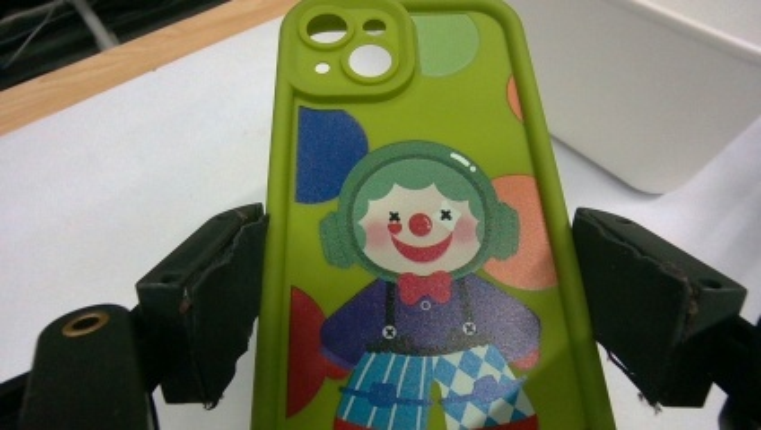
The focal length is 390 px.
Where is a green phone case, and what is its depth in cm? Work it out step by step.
Location: (426, 334)
Opposite edges: (271, 215), (566, 215)
Span in the image = 566 - 271 = 295 px
Actual span ~ 6.6 cm
Depth = focal length * actual span / span in the image = 390 * 6.6 / 295 = 8.7 cm
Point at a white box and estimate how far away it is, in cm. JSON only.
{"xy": [648, 65], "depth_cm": 17.2}
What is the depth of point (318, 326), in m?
0.08
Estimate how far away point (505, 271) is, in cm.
8.4
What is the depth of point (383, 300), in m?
0.08
